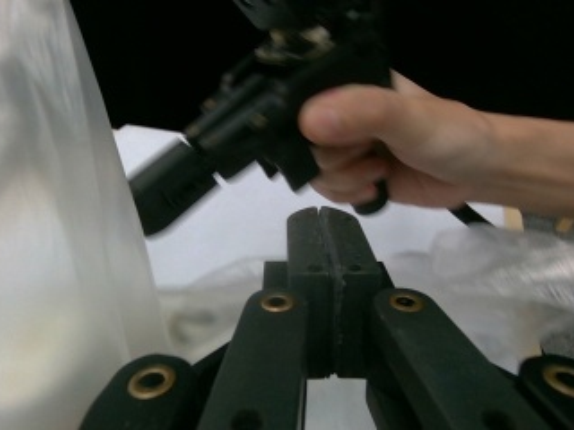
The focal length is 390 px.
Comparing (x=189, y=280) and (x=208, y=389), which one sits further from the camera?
(x=189, y=280)

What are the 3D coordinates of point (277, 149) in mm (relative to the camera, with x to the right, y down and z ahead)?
(-5, -31, 187)

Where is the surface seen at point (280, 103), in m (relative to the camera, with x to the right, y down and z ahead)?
(-0.003, -0.051, 0.176)

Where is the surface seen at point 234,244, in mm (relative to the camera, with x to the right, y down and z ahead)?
(-51, 29, 377)

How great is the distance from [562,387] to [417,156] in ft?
0.482

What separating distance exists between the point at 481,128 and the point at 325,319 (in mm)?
156

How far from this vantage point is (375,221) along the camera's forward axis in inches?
15.79

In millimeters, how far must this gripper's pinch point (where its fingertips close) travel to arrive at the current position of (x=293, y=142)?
87

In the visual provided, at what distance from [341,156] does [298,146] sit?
2.5 centimetres

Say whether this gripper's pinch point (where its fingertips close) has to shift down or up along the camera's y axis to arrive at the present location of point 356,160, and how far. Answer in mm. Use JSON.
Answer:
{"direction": "up", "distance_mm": 37}

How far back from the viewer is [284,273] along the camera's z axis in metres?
0.092

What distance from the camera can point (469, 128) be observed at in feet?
0.618

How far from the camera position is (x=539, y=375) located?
5.7cm

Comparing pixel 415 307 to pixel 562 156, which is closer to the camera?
pixel 415 307

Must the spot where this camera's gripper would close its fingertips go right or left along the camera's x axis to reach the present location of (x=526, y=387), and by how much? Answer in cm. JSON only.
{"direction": "right", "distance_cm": 2.6}

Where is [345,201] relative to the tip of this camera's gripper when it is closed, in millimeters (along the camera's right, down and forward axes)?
(26, -16, 118)

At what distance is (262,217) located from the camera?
40.8 cm

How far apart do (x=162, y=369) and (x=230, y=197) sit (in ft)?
1.241

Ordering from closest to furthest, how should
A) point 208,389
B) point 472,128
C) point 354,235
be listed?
point 208,389, point 354,235, point 472,128

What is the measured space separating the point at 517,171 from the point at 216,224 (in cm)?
27.5

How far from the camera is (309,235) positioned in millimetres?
99

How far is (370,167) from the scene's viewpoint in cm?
21.5

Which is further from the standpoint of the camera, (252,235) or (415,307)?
(252,235)

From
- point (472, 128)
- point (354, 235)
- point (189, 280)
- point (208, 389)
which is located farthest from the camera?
point (189, 280)

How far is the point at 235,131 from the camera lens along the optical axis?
0.178 meters

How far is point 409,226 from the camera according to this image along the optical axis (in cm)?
39.7
